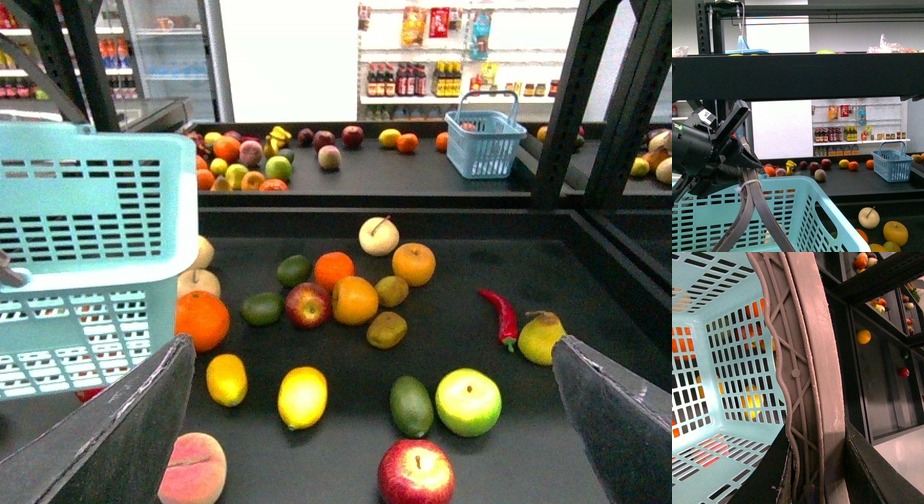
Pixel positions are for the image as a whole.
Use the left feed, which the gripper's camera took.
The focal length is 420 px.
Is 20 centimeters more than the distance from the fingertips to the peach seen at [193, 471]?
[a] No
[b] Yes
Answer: [a] No
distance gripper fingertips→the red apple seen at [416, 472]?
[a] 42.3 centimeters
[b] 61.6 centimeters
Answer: [a] 42.3 centimeters
